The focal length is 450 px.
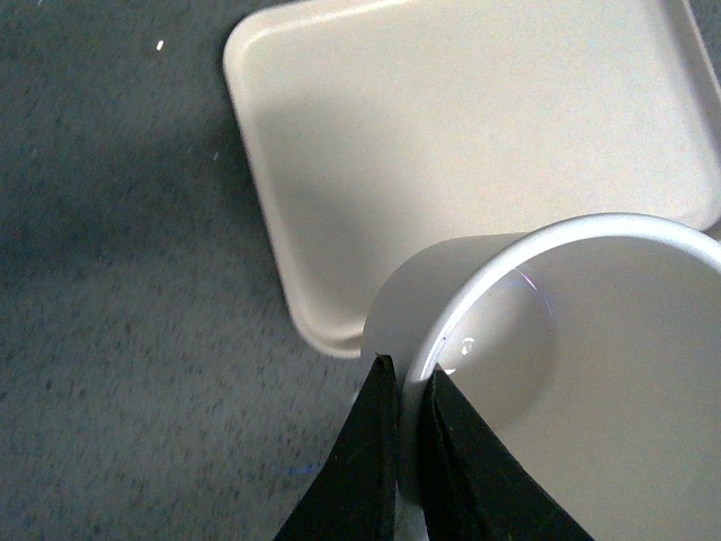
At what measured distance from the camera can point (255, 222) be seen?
27.1 centimetres

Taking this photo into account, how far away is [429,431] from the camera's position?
0.08 meters

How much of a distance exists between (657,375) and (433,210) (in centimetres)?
16.9

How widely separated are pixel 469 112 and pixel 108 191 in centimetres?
23.0

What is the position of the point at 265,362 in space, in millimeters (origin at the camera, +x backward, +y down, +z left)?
(-259, 49, 55)

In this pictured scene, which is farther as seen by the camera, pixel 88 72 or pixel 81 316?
pixel 88 72

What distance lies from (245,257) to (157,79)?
12.8cm

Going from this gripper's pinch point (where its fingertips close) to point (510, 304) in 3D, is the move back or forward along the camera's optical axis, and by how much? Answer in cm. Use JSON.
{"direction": "forward", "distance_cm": 7.2}

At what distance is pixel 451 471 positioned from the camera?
0.220 ft

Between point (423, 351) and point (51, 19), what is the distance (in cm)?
33.5

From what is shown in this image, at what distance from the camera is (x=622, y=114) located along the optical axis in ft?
1.00

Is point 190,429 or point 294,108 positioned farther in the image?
point 294,108

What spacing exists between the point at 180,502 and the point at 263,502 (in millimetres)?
45

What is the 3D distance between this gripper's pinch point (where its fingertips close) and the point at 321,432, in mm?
171

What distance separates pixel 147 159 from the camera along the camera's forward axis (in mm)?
272

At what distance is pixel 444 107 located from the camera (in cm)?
29.2

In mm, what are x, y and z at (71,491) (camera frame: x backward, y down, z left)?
(-241, 116, 156)

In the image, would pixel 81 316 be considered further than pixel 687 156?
No

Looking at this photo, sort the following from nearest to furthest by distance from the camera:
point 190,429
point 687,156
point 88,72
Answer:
1. point 190,429
2. point 88,72
3. point 687,156

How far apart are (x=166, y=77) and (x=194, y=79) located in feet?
0.06

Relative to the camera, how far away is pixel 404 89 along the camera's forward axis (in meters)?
0.29

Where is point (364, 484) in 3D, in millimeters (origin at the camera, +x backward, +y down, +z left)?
(-64, 30, -1)

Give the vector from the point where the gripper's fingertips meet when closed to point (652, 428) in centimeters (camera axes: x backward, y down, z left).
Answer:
(-3.0, 2.3, -7.7)

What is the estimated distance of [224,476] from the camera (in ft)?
0.82

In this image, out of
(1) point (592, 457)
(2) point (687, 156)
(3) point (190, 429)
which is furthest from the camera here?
(2) point (687, 156)

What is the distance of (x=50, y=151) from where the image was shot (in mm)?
268

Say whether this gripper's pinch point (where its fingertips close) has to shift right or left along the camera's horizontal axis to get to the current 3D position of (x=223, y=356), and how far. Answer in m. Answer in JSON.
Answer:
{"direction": "left", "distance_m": 0.087}
